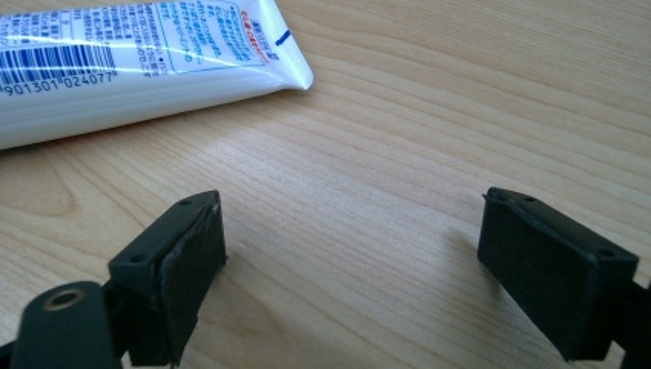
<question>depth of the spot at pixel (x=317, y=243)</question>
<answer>10.6 cm</answer>
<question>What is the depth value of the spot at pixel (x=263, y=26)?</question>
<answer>14.0 cm</answer>
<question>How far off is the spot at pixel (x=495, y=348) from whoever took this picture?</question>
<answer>9.2 cm</answer>
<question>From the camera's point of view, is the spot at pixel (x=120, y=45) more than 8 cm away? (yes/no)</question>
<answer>yes</answer>
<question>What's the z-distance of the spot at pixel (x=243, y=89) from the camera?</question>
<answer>12.3 cm</answer>
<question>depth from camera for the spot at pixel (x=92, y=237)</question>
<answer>10.5 cm</answer>
